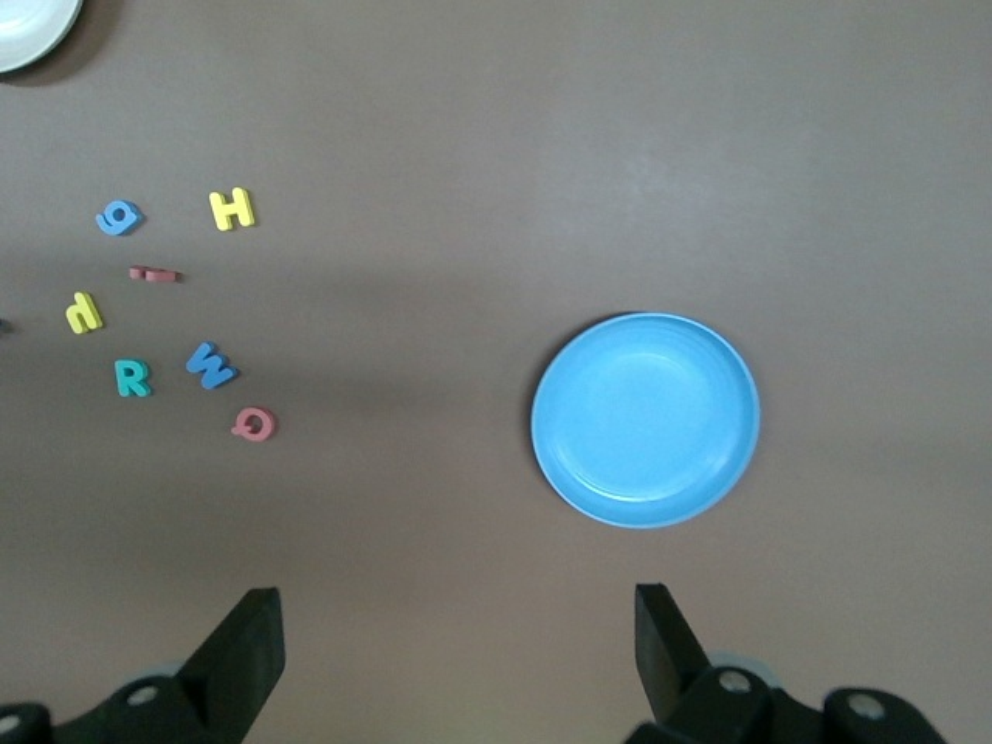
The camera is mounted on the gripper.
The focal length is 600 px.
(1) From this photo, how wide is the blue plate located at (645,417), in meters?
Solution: 0.198 m.
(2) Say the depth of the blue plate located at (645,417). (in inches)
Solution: 21.4 in.
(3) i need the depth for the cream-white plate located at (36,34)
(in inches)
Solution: 18.3 in.
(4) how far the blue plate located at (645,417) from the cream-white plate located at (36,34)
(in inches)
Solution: 23.0 in.
